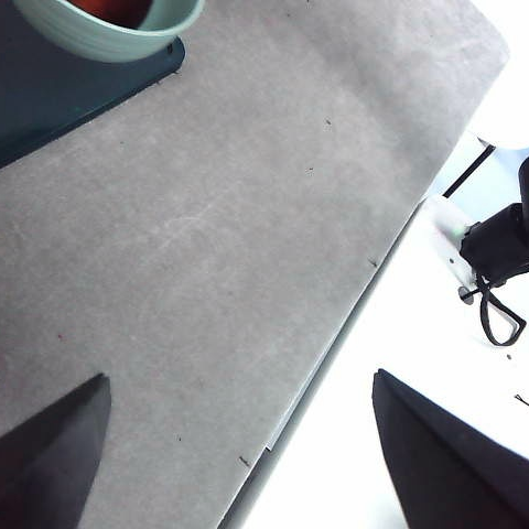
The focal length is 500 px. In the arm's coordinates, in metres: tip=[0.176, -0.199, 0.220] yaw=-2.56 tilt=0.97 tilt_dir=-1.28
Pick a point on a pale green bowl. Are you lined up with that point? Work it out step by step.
Pale green bowl: pixel (72, 28)
Where the gripper would land if it went straight down: (108, 495)
Offset right in the image ~ -0.070 m
Offset up in the image ~ 0.219 m
Image right, in the arm's axes = (cos(yaw), sin(yaw)) = (cos(-2.56), sin(-2.56)) = (-0.836, -0.549)
Image up, in the arm's axes = (-sin(yaw), cos(yaw)) = (0.549, -0.836)
Move = offset right * image right + offset up * image up = -0.070 * (-0.836, -0.549) + 0.219 * (0.549, -0.836) = (0.179, -0.145) m
Goal = tip + move = (0.176, -0.199) + (0.179, -0.145) = (0.355, -0.344) m
Length of the move = sqrt(0.179**2 + (-0.145)**2) = 0.230 m
Lined up (within 0.02 m)? 0.230 >= 0.02, so no
